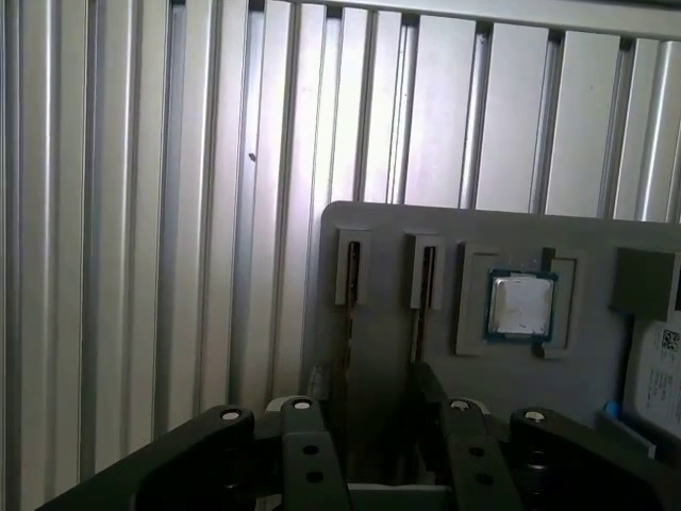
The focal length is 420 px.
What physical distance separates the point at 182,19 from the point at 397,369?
213 mm

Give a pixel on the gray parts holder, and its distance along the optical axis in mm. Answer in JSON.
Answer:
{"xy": [383, 229], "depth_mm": 217}

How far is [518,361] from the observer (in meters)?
0.227

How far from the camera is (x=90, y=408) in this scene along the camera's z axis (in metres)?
0.230

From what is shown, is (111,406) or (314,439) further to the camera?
(111,406)

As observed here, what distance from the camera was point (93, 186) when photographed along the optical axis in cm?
21.8

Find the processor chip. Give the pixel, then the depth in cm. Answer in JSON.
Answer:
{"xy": [519, 302], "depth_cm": 21.3}

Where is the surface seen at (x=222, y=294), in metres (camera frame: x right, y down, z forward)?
(-0.064, 0.018, 0.227)

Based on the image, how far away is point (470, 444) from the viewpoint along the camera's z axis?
9.3 cm

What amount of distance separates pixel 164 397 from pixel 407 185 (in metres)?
0.176

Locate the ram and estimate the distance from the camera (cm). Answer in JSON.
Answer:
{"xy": [349, 293], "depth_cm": 20.2}

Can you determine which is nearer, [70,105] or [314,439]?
[314,439]

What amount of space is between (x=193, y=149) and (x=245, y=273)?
7.0cm

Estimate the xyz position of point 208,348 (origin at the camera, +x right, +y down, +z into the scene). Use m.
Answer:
(-0.073, 0.048, 0.229)

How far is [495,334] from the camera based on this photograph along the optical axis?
0.710 ft

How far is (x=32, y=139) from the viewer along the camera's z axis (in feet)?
0.702

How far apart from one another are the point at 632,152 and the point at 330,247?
0.570ft

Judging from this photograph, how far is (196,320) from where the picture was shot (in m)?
0.228

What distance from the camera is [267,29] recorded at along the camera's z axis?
0.700 ft
